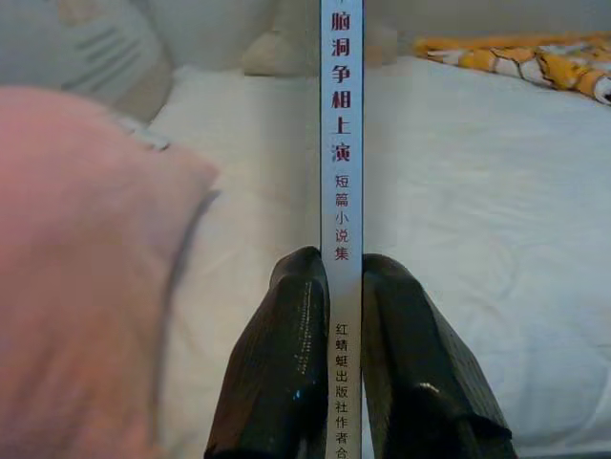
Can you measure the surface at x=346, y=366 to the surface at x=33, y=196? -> About 23 cm.
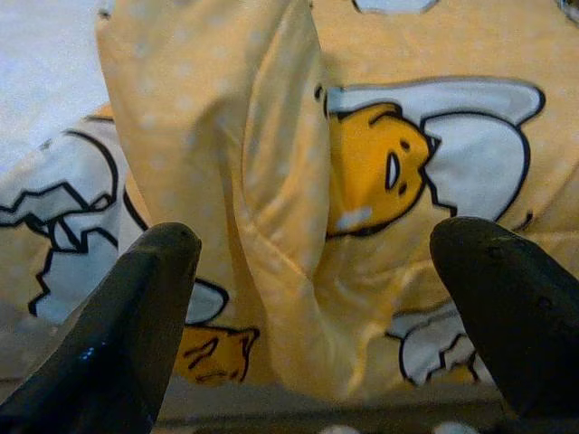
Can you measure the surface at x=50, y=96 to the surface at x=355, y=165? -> About 33 cm.
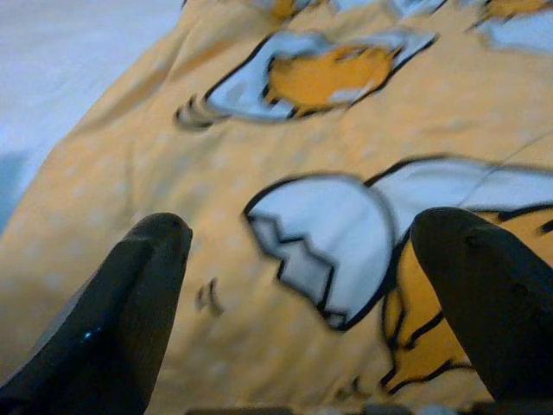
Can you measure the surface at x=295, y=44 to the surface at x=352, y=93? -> About 11 cm.
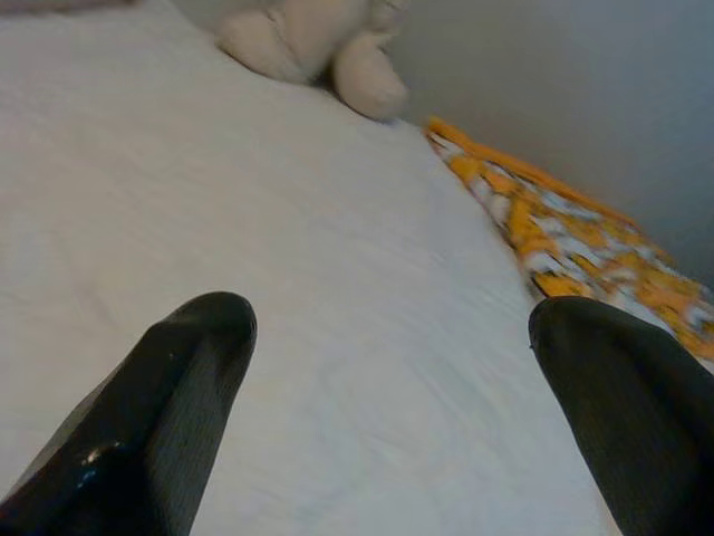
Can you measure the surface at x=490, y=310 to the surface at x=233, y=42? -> About 83 cm.
